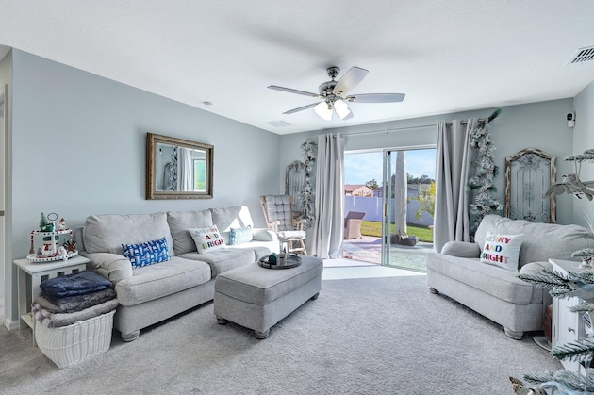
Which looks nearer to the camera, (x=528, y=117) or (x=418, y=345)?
(x=418, y=345)

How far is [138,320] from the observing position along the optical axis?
2324 mm

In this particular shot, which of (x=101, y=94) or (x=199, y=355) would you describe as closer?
(x=199, y=355)

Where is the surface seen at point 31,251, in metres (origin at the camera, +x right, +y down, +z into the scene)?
(-2.41, 0.49, 2.45)

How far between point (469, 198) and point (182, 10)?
412 cm

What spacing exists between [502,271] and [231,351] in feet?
8.66

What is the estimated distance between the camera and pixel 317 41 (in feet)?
7.31

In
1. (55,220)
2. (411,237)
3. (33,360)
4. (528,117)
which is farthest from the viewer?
(411,237)

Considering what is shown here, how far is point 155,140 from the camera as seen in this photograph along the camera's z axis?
11.4 ft

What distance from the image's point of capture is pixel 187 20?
198 centimetres

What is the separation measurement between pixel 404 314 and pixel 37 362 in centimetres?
318

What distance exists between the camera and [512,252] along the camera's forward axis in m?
2.88

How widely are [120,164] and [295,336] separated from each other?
2.74 meters

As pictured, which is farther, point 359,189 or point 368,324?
point 359,189

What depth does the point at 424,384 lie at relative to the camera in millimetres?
1829

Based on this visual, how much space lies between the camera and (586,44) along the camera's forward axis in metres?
2.22

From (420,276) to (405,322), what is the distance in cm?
166

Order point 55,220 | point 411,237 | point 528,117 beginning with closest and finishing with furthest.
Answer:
point 55,220, point 528,117, point 411,237

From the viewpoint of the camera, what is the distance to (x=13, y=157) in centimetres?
239

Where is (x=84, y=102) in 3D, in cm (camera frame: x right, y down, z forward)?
(-224, -100, 284)

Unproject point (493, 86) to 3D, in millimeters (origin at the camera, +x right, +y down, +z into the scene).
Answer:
(2258, -1278, 3104)

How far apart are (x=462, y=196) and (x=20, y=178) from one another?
513 cm

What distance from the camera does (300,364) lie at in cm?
203
